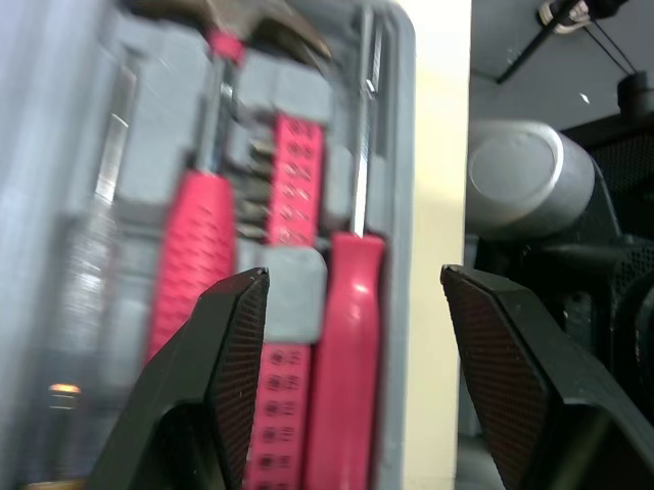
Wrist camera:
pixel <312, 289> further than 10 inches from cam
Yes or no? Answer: No.
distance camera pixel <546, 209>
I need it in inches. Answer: Roughly 11.2 inches.
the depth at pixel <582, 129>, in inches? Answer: Roughly 20.4 inches.
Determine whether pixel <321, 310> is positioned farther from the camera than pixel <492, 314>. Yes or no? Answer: Yes.
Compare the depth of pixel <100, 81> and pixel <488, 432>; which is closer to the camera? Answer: Pixel <488, 432>.
